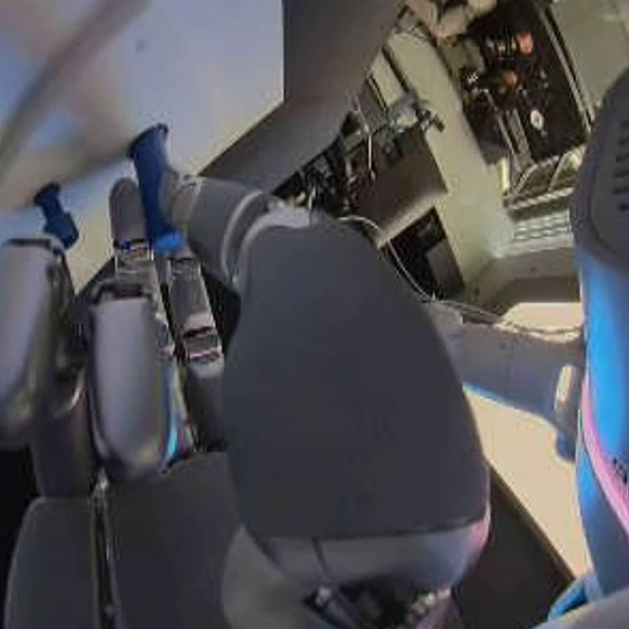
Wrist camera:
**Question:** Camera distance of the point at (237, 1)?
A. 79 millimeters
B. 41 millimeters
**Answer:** A

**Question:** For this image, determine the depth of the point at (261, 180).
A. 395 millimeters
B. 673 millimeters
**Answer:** A

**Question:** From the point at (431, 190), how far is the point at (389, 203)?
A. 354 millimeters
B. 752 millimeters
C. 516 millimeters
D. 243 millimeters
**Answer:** D

